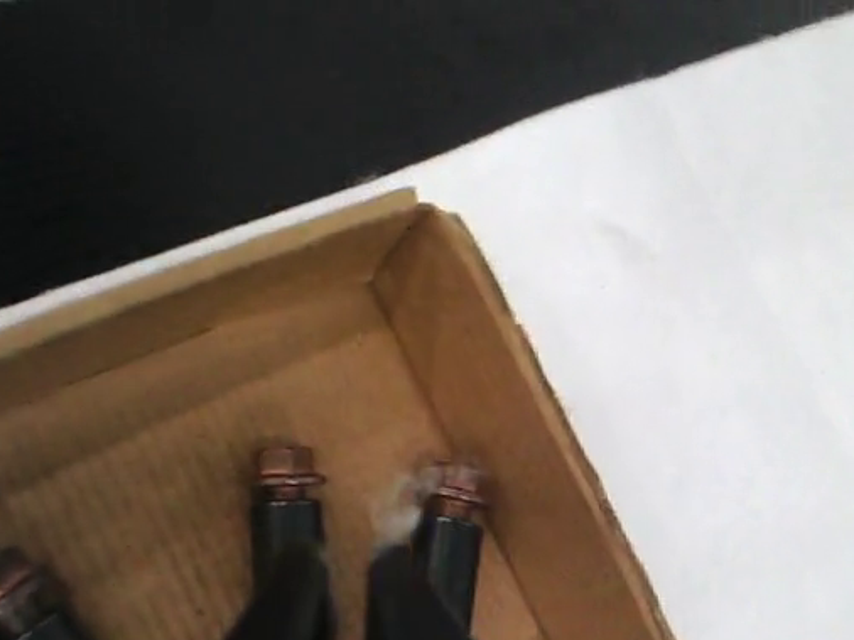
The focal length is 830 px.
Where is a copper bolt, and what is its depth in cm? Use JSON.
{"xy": [286, 465], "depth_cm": 21.1}
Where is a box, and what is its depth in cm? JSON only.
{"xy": [86, 438], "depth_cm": 20.4}
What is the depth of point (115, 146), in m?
0.225
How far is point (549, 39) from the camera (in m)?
0.290
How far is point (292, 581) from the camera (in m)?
0.101
